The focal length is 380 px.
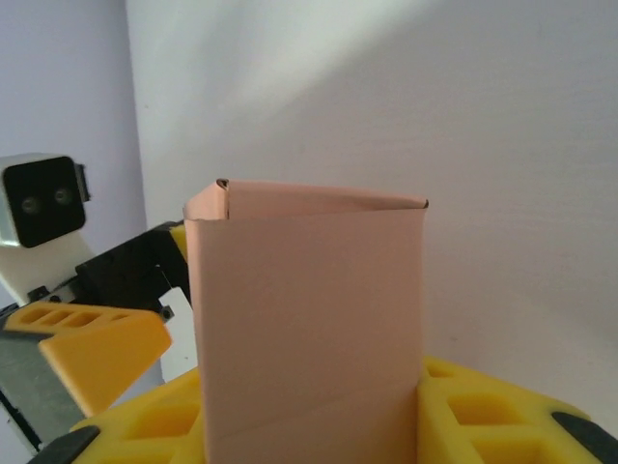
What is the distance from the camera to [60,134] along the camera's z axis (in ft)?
1.880

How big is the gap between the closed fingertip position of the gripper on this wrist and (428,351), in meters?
0.077

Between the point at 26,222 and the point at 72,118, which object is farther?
the point at 72,118

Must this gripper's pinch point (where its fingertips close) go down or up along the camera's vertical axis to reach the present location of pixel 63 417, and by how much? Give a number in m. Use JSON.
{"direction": "down", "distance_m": 0.024}

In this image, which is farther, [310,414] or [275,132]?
[275,132]

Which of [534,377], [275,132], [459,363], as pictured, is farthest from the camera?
[275,132]

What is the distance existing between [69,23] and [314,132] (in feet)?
1.888

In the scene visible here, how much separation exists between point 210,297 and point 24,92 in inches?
26.21

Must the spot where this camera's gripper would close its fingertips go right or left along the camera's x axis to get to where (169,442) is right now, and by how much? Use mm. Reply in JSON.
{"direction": "left", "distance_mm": 24}

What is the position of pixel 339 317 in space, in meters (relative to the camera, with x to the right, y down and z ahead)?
(0.005, 0.015, 0.064)

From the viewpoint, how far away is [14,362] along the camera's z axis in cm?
12.6

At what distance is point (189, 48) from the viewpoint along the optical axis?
36.6 cm

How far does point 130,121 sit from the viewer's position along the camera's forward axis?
62.2 centimetres

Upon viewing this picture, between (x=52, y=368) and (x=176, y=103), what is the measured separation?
36.6 cm

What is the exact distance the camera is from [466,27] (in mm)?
125

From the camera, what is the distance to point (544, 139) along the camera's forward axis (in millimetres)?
108

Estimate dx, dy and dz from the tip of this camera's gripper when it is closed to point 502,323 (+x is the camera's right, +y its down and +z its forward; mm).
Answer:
(63, -5, 31)

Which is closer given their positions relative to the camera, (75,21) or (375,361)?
(375,361)

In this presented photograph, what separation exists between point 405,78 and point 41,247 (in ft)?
0.619

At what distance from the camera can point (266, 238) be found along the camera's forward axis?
0.197 feet

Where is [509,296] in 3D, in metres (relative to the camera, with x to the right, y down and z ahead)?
(0.065, 0.021, 0.122)

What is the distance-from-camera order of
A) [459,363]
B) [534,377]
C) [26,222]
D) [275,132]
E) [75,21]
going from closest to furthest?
1. [534,377]
2. [459,363]
3. [26,222]
4. [275,132]
5. [75,21]

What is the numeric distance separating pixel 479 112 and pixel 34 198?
0.191 m

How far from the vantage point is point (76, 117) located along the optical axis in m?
0.582

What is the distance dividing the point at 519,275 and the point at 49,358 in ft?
0.498

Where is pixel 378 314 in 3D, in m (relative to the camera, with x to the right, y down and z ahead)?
(0.012, 0.015, 0.066)

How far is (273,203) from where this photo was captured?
0.061 metres
